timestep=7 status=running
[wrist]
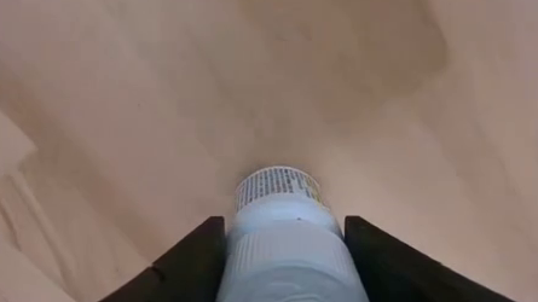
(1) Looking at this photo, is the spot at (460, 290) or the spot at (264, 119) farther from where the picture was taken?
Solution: the spot at (264, 119)
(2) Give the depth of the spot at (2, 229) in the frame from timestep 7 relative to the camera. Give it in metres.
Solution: 0.162 meters
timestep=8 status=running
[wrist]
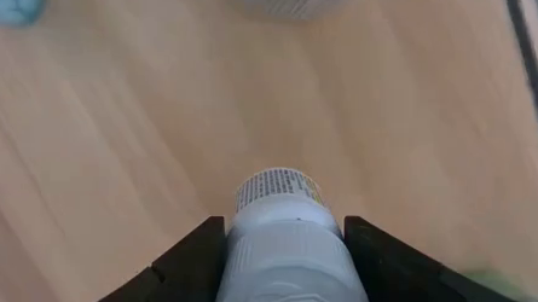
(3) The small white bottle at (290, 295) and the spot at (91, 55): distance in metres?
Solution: 0.119 meters
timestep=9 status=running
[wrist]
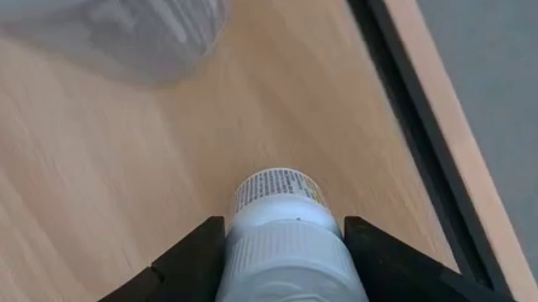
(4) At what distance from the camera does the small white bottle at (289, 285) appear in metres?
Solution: 0.073 meters
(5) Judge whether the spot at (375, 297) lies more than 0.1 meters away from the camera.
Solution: no
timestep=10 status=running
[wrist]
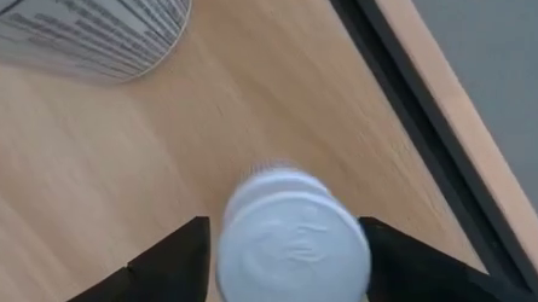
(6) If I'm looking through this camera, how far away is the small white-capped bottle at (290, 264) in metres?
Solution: 0.087 meters
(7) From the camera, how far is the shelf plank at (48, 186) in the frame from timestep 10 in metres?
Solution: 0.148 meters
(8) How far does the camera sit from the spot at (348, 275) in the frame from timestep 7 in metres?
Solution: 0.078 meters
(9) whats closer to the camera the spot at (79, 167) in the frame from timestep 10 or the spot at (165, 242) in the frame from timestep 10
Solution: the spot at (165, 242) in the frame from timestep 10
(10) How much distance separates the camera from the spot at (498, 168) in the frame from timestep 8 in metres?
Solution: 0.169 meters
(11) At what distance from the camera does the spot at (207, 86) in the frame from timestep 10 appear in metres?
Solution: 0.147 meters
